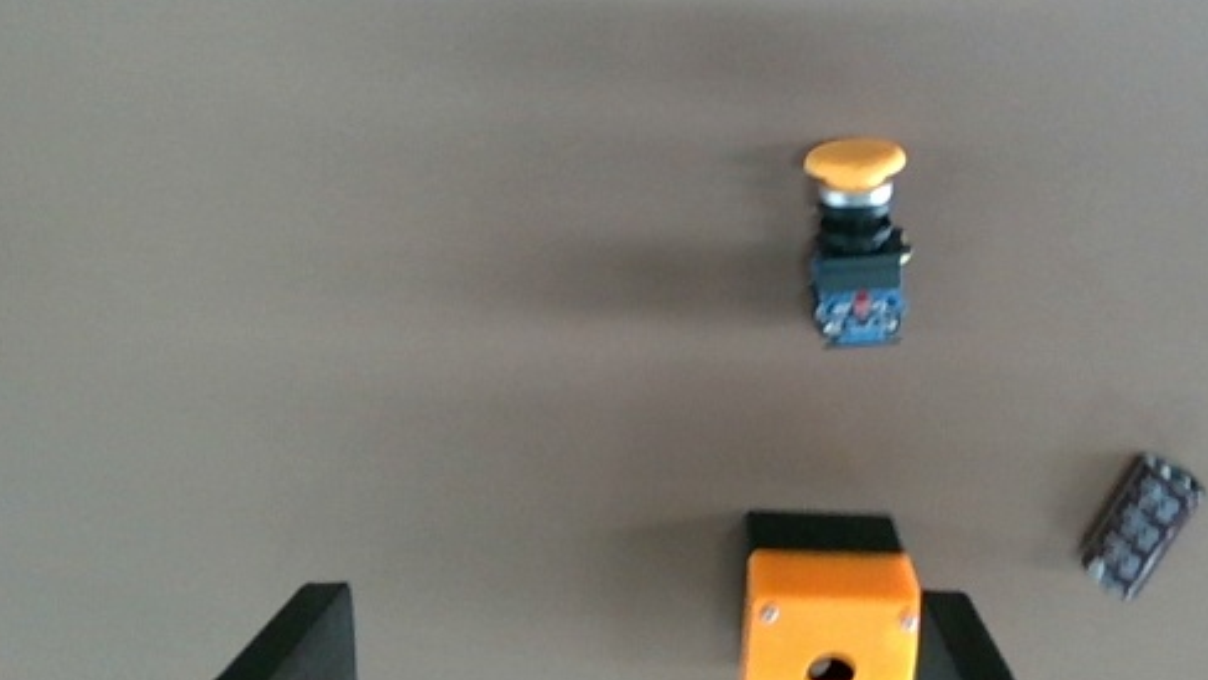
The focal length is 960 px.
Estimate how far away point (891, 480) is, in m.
0.45
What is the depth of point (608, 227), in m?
0.40
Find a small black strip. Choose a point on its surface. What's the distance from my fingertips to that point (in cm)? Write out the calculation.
Where the fingertips would meet: at (644, 614), depth ≈ 16.4 cm
Small black strip: at (1142, 522), depth ≈ 43.4 cm
Ahead = object depth - fingertip depth = 43.4 - 16.4 = 27.0 cm
Right of the fingertips ≈ 20.8 cm
Down from the fingertips ≈ 5.8 cm
Total distance = √(ahead² + right² + down²) = √(27.0² + 20.8² + 5.8²) = 34.6 cm
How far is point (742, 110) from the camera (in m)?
0.38
